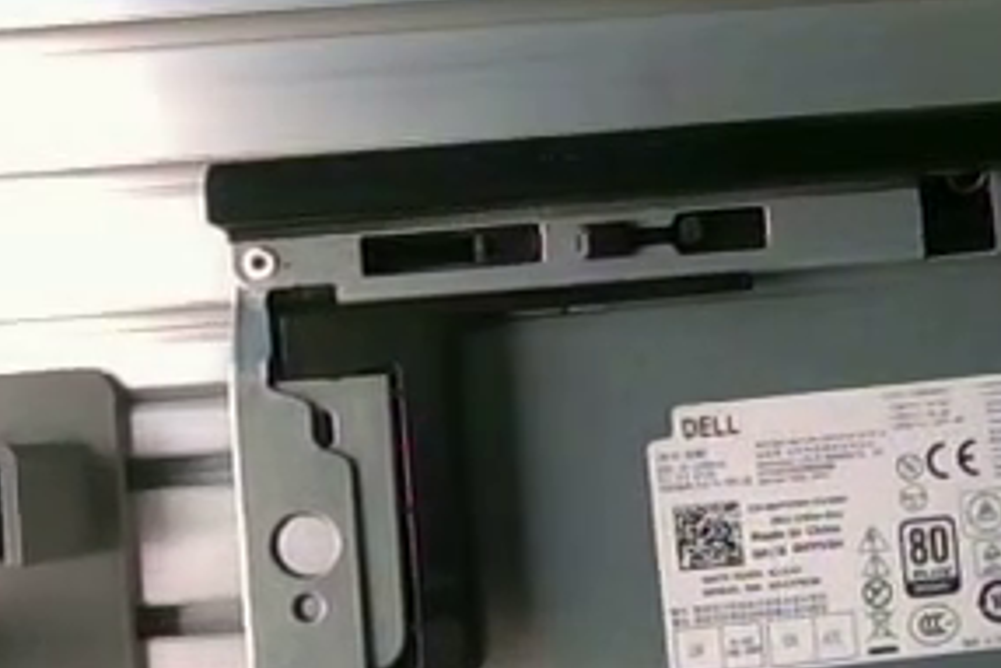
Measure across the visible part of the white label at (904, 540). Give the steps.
True size ≈ 4.2 cm
Edge pixels: (887, 385), (917, 656)
Size in pixels = √((917 − 887)² + (656 − 385)²) = 273 px
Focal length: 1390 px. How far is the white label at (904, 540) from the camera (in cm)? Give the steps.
Distance = focal length × true size / size in pixels = 1390 × 4.2 / 273 = 21.4 cm
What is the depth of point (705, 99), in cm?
37.7
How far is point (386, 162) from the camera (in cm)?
20.6
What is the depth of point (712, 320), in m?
0.215
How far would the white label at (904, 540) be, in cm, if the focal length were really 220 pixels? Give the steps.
Distance = focal length × true size / size in pixels = 220 × 4.2 / 273 = 3.4 cm
